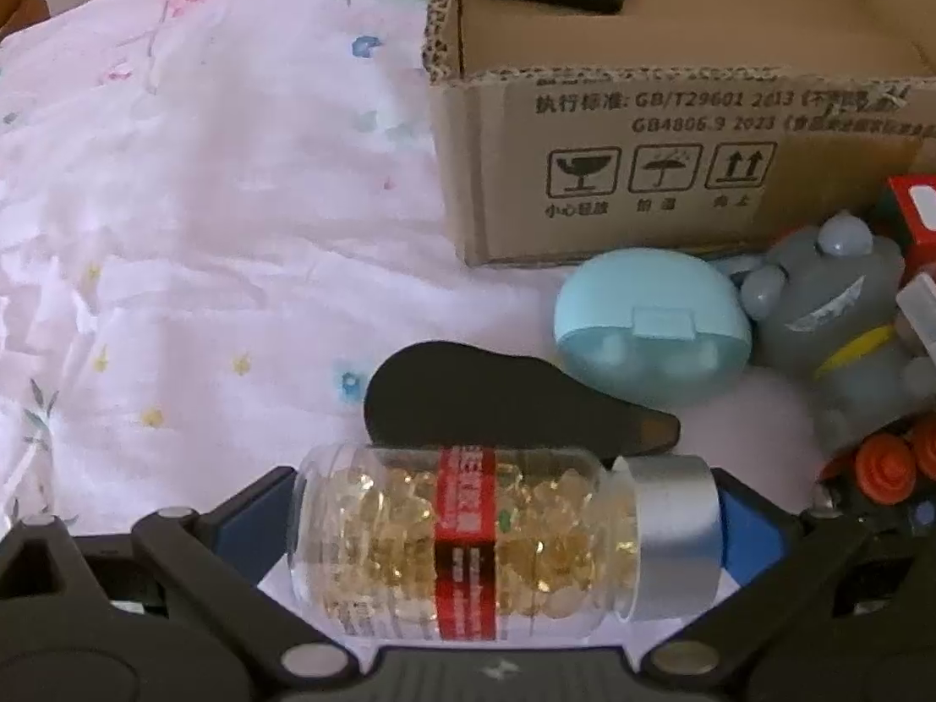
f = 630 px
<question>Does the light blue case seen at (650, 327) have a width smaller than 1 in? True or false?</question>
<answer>False</answer>
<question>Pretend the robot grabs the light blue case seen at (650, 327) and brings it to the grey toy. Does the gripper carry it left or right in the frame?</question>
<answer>Right</answer>
